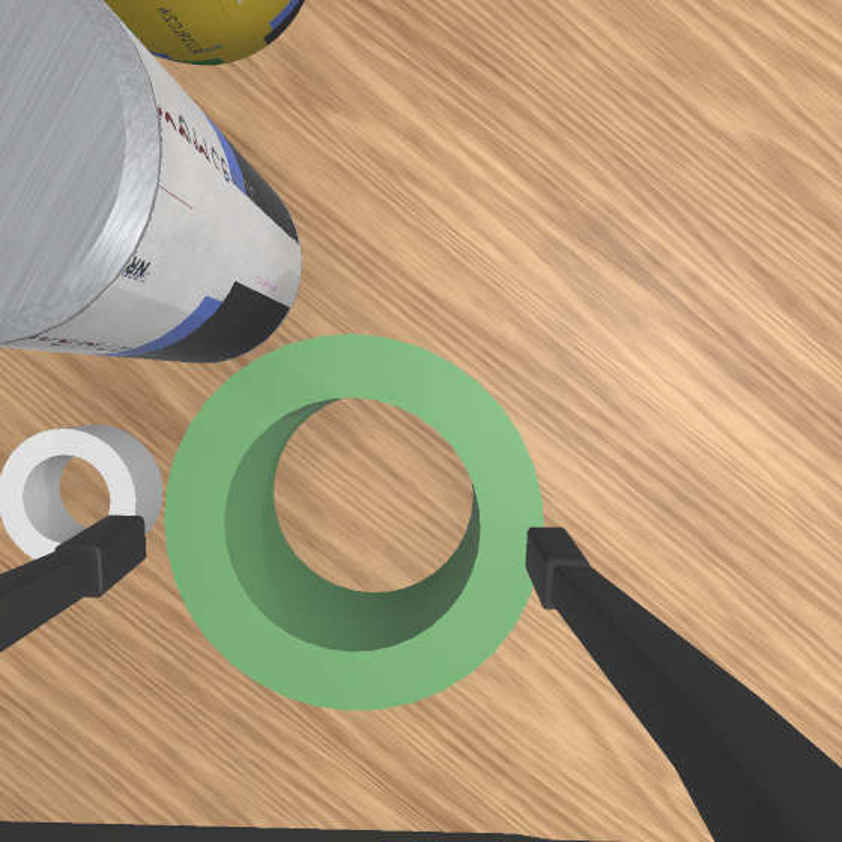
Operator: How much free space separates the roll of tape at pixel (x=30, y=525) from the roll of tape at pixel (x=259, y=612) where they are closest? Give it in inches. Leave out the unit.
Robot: 1.0
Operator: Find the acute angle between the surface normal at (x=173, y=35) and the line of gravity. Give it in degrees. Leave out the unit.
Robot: 85
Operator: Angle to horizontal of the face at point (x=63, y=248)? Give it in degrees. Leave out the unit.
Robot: 0
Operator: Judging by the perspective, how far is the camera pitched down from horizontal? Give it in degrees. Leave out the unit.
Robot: 85
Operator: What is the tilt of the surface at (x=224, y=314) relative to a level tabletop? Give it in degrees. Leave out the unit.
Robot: 90
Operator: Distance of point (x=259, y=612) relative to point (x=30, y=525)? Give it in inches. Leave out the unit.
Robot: 3.9
